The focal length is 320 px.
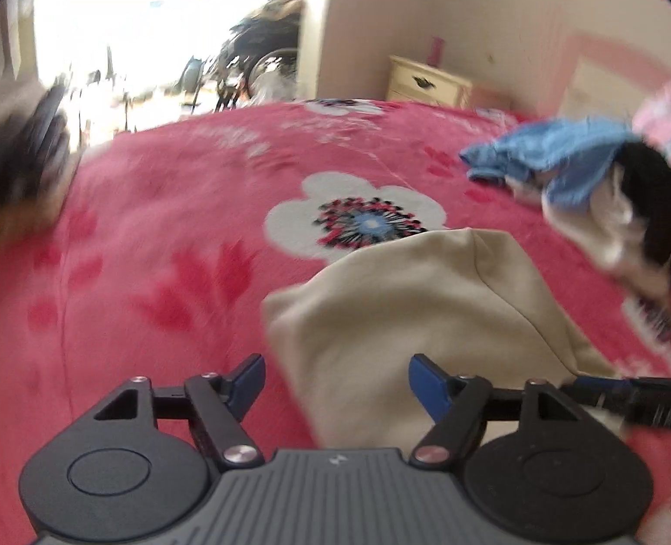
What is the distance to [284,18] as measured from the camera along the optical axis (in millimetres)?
1472

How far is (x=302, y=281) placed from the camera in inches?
11.57

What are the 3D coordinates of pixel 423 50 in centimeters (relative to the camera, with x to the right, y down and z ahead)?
(50.0, -127.0, 148.6)

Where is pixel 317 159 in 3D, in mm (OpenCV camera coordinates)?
(-27, -172, 475)

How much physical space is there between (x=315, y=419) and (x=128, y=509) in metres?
0.144

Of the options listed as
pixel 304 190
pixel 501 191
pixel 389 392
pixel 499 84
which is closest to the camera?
pixel 389 392

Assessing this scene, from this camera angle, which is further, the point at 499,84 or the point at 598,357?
the point at 499,84

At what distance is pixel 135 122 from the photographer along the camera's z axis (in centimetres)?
173.9

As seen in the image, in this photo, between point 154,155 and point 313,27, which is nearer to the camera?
point 154,155

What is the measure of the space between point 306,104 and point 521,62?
1.309 metres

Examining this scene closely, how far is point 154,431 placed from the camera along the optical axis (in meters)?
0.060

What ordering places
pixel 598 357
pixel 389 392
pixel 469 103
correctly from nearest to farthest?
pixel 389 392, pixel 598 357, pixel 469 103

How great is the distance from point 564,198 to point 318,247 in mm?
406

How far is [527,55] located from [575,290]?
4.973 ft

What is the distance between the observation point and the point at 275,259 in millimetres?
311

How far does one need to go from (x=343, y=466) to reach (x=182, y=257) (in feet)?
0.966

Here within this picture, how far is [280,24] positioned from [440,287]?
2016mm

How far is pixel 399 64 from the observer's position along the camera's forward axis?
1.406 meters

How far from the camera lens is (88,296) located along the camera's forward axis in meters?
0.248

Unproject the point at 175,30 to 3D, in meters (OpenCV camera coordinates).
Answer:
(-1.446, -2.214, 2.047)

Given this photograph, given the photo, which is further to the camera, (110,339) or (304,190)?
(304,190)

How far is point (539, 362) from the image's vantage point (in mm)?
210

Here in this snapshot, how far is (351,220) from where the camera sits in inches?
14.58
